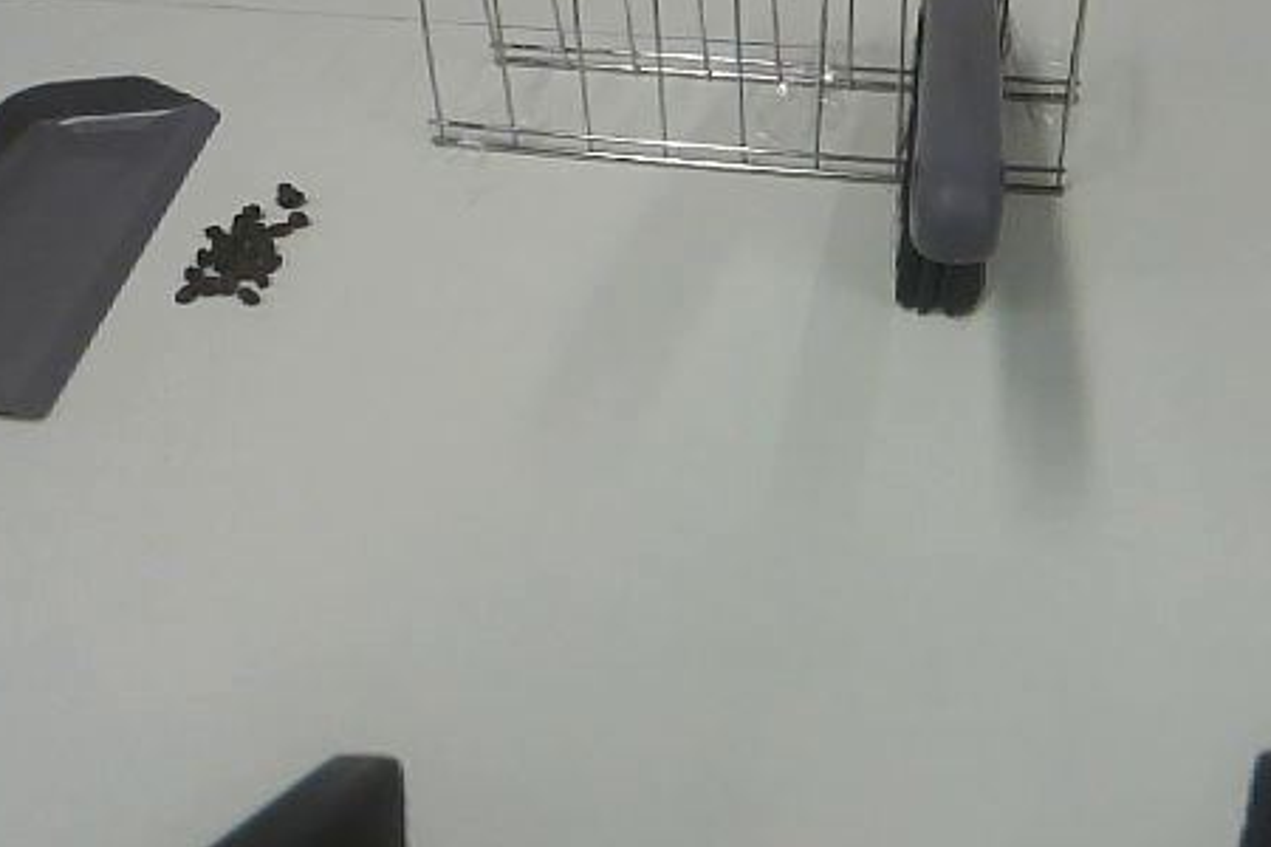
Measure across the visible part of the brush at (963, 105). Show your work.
True span: about 2.8 cm
Endpoints: (914, 103), (999, 107)
Span in pixels = sqrt((999 - 914)^2 + (107 - 103)^2) = 85 px
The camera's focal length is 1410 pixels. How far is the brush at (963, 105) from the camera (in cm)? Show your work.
Distance from the camera = focal length * true span / span in pixels = 1410 * 2.8 / 85 = 46.4 cm
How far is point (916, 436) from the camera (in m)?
0.53
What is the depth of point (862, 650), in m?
0.46
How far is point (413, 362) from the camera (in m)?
0.56
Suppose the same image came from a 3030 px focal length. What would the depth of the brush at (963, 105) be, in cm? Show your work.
Distance from the camera = focal length * true span / span in pixels = 3030 * 2.8 / 85 = 99.8 cm
